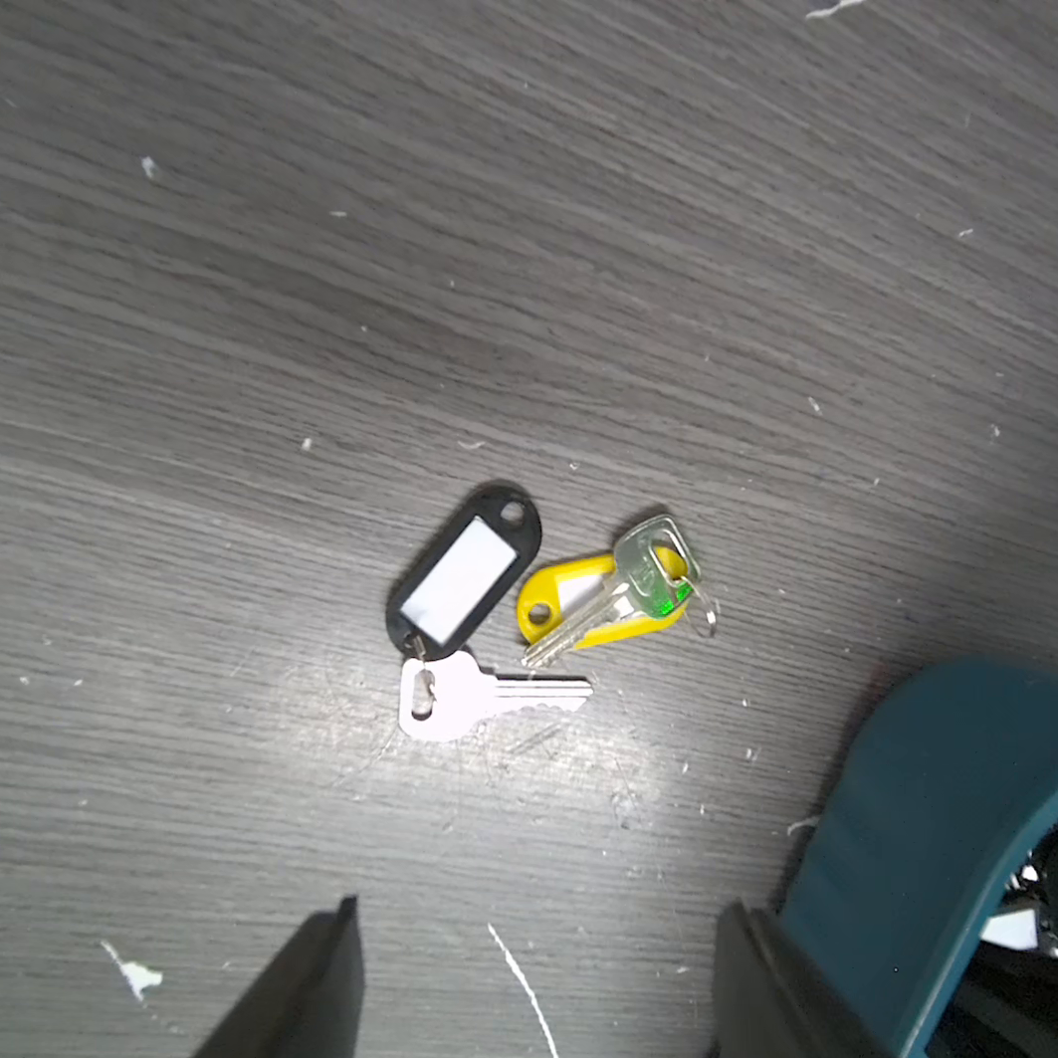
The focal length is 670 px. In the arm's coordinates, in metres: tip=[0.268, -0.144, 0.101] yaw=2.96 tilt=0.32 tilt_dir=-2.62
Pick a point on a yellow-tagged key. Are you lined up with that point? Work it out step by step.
Yellow-tagged key: at (597, 601)
Spot straight below the gripper: (440, 693)
Gap right in the picture ≈ 0.042 m
Gap up in the picture ≈ 0.021 m
Picture right, in the arm's axes = (cos(yaw), sin(yaw)) = (cos(2.96), sin(2.96)) = (-0.984, 0.181)
Picture up, in the arm's axes = (-sin(yaw), cos(yaw)) = (-0.181, -0.984)
Move = gap right · picture right + gap up · picture up = 0.042 · (-0.984, 0.181) + 0.021 · (-0.181, -0.984) = (-0.045, -0.013) m
Goal = tip + move = (0.268, -0.144) + (-0.045, -0.013) = (0.223, -0.157) m
Distance to move = √((-0.045)² + (-0.013)²) = 0.047 m
Lined up (within 0.02 m)? 0.047 ≥ 0.02, so no
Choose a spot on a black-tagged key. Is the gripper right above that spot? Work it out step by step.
Black-tagged key: at (465, 580)
Spot straight below the gripper: (440, 693)
Gap right in the picture ≈ 0.007 m
Gap up in the picture ≈ 0.029 m
Picture right, in the arm's axes = (cos(yaw), sin(yaw)) = (cos(2.96), sin(2.96)) = (-0.984, 0.181)
Picture up, in the arm's axes = (-sin(yaw), cos(yaw)) = (-0.181, -0.984)
Move = gap right · picture right + gap up · picture up = 0.007 · (-0.984, 0.181) + 0.029 · (-0.181, -0.984) = (-0.012, -0.027) m
Goal = tip + move = (0.268, -0.144) + (-0.012, -0.027) = (0.256, -0.171) m
Distance to move = √((-0.012)² + (-0.027)²) = 0.030 m
Lined up (within 0.02 m)? 0.030 ≥ 0.02, so no
